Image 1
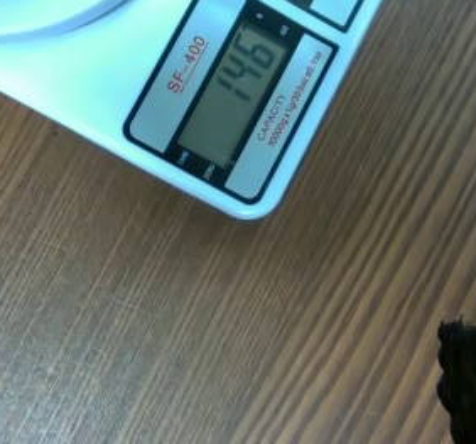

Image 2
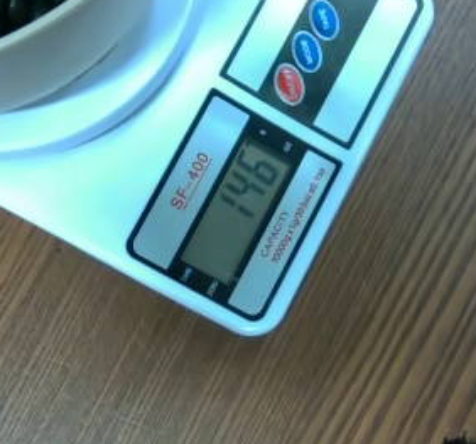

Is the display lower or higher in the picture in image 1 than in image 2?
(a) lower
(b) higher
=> b
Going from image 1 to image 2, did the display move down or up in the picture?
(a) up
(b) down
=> b
